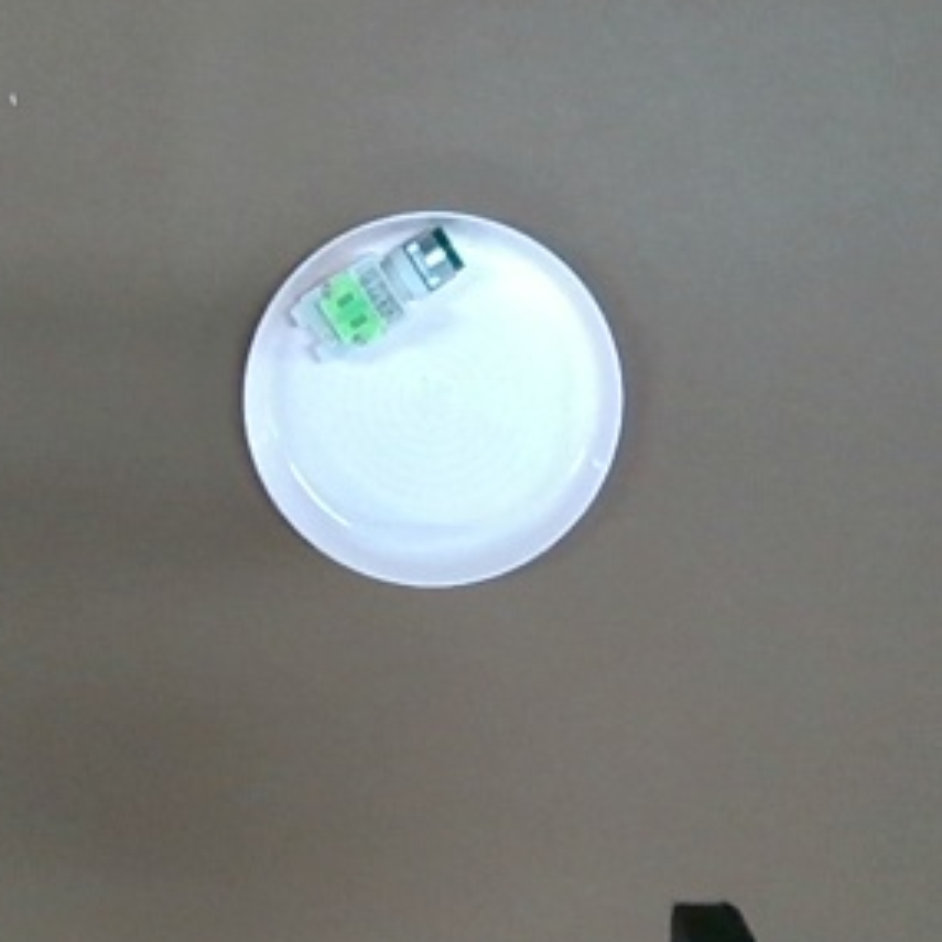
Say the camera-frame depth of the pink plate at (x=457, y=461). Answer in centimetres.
The pink plate at (x=457, y=461) sits about 64.6cm away.

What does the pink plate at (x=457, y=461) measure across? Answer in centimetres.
About 18.6cm.

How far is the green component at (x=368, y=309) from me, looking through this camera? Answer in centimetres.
The camera is 60.6cm from the green component at (x=368, y=309).

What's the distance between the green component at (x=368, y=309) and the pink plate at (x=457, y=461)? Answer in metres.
That's roughly 0.094m.

